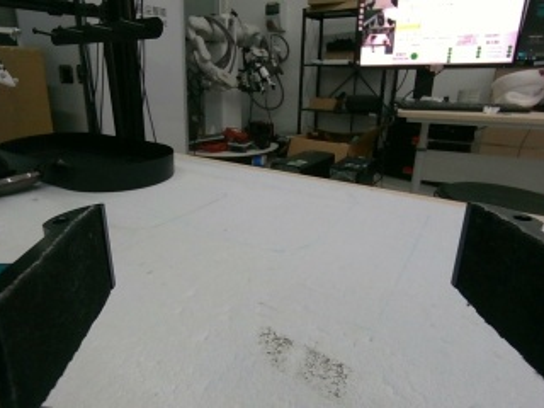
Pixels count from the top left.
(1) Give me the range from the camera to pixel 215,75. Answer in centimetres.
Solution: 249.0 cm
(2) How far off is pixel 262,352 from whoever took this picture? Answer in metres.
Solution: 0.183 m
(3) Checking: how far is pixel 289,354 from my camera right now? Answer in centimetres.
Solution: 18.2 cm
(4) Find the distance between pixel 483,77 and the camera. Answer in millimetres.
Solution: 3000 mm
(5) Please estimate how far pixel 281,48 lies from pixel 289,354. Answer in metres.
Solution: 3.464 m
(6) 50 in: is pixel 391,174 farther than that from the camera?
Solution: yes
